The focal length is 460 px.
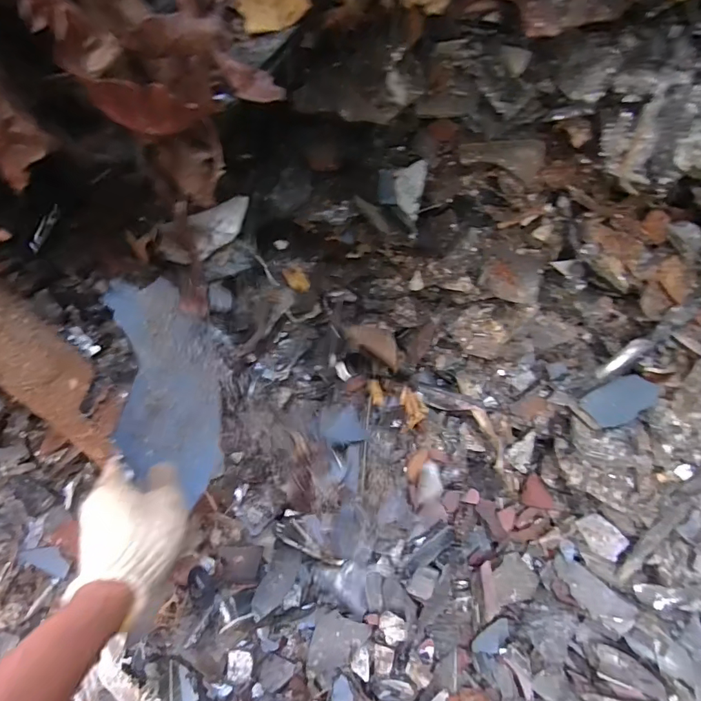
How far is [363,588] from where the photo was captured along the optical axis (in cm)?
73.7

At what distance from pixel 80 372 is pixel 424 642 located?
25.26 inches

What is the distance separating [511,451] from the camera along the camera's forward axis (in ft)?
2.638

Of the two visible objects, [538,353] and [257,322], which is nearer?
[257,322]

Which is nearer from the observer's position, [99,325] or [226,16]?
[226,16]

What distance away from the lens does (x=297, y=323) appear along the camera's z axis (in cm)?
76.9

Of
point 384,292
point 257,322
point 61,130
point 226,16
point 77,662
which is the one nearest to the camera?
point 77,662

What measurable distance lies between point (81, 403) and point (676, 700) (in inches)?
35.35

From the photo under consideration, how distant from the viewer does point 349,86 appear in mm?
571

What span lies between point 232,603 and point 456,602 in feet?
1.155

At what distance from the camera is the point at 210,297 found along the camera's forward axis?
1.891ft

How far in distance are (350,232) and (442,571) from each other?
0.556 metres

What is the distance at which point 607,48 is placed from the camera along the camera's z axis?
0.520m

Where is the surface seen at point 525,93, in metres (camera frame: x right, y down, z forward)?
(0.218, -0.319, 0.573)

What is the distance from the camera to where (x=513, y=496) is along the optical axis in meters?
0.789

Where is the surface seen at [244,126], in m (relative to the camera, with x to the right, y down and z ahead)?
(-0.142, -0.300, 0.618)

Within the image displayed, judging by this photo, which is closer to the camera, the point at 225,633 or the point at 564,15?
the point at 564,15

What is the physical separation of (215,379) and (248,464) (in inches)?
10.25

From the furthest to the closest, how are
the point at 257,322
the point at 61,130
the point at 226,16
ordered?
the point at 257,322, the point at 226,16, the point at 61,130

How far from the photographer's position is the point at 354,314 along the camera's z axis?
0.791 metres

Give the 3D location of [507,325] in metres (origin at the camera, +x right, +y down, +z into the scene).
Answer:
(0.257, -0.041, 0.759)

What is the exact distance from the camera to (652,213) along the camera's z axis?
0.632 m

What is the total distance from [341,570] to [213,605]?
0.201m
